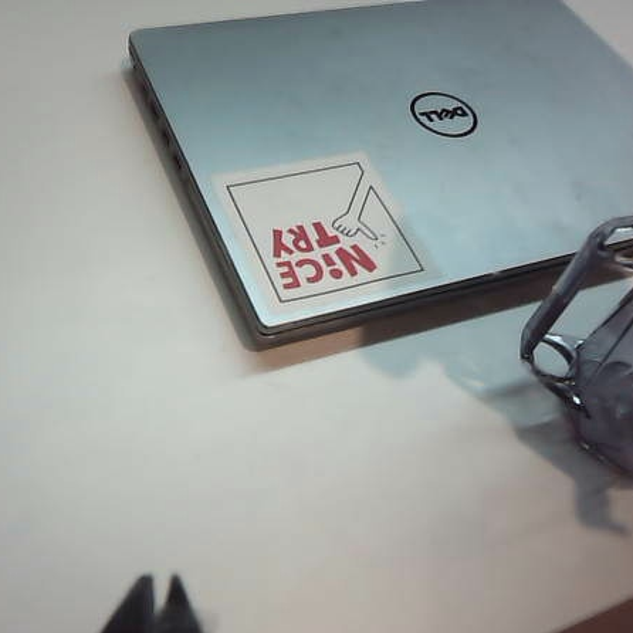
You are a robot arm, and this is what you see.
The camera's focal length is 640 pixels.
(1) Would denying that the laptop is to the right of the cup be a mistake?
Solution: no
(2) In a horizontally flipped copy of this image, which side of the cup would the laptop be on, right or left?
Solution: right
